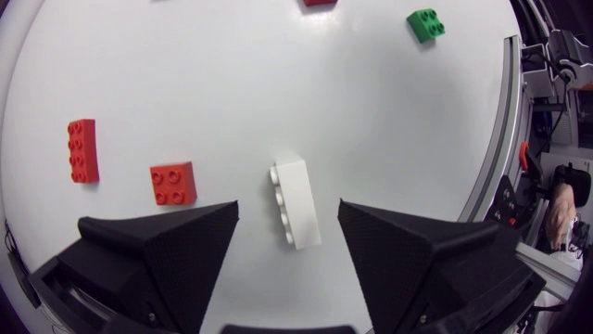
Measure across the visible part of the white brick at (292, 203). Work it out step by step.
Physical size ≈ 2.5 cm
Opposite edges: (279, 207), (312, 199)
Size in pixels = sqrt((312 - 279)^2 + (207 - 199)^2) = 34 px
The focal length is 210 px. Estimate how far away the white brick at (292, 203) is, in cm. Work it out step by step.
Depth = focal length * physical size / size in pixels = 210 * 2.5 / 34 = 15.4 cm
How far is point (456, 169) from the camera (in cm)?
18.1
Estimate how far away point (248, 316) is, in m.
0.178
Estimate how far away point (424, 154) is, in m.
0.175
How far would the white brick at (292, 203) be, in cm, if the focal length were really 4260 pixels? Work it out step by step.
Depth = focal length * physical size / size in pixels = 4260 * 2.5 / 34 = 313.2 cm
